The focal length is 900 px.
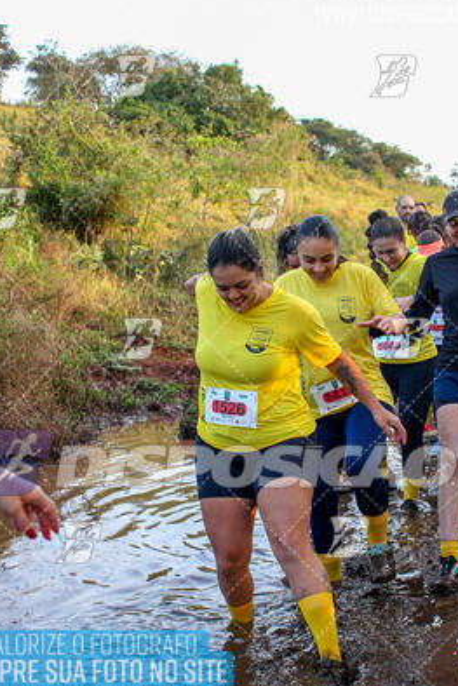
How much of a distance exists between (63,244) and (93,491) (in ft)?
23.8

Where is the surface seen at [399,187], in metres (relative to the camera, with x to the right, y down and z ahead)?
(7.45, -6.79, 39.20)

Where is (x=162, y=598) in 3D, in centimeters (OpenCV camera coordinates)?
(-40, 152, 534)

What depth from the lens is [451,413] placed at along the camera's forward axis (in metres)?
5.30

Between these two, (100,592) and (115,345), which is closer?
(100,592)

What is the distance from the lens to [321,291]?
5.29m

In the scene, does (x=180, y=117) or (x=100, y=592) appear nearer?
(x=100, y=592)

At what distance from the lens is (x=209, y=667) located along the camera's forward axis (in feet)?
14.4

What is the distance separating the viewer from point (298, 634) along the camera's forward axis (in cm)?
466

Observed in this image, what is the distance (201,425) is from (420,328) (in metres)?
2.05

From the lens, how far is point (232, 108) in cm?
2961

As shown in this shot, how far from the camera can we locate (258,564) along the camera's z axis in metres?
5.88

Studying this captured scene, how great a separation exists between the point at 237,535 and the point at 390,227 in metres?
3.18

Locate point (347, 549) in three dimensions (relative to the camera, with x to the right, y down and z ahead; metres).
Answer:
(0.83, 1.44, 6.21)

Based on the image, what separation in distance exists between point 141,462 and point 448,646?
4.82 metres

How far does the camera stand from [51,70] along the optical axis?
69.1ft

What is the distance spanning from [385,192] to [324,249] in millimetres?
32714

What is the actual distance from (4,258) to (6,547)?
490cm

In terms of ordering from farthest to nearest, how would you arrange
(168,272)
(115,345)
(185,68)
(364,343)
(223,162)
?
1. (185,68)
2. (223,162)
3. (168,272)
4. (115,345)
5. (364,343)

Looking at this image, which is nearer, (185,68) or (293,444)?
(293,444)

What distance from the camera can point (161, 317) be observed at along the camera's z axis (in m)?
13.7

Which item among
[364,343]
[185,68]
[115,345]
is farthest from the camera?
[185,68]

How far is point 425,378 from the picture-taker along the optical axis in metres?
6.73
